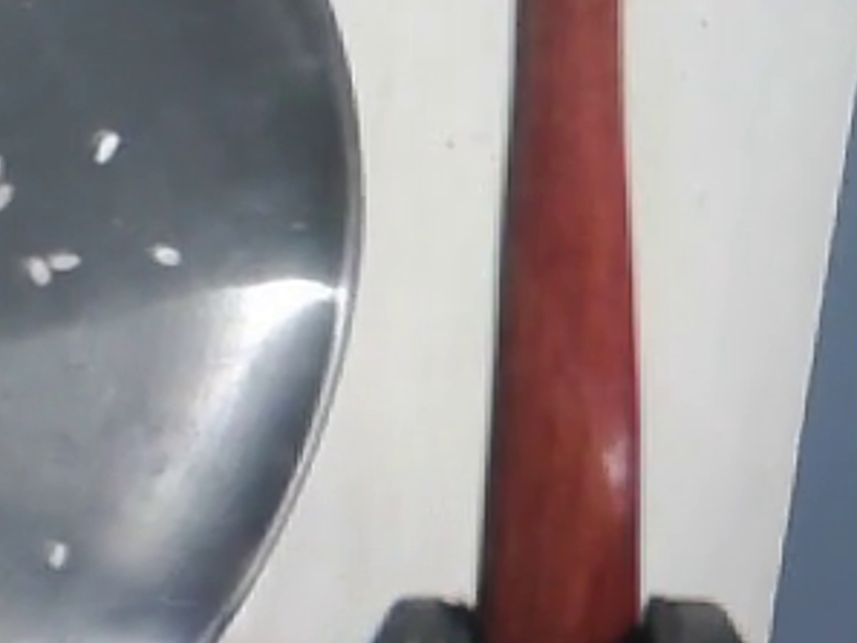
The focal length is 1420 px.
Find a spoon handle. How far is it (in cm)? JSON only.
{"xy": [567, 266], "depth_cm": 10.7}
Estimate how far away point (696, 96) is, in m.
0.425
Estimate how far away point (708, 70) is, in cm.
42.6
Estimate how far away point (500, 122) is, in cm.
33.7
